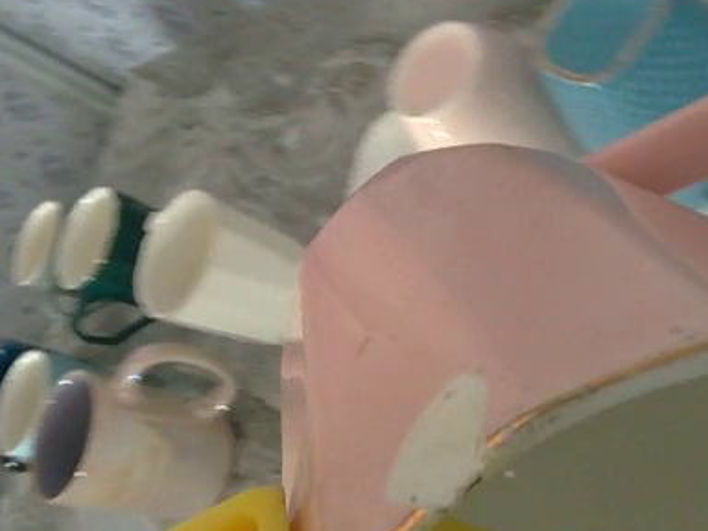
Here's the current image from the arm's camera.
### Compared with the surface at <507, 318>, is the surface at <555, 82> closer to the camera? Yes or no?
No

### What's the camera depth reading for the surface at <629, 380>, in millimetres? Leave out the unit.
60

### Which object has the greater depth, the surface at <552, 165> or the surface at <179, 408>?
surface at <179, 408>

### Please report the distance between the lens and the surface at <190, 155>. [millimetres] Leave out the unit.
704

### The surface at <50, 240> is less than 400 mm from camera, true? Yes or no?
No

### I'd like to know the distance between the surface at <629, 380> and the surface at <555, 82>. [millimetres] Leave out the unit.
257

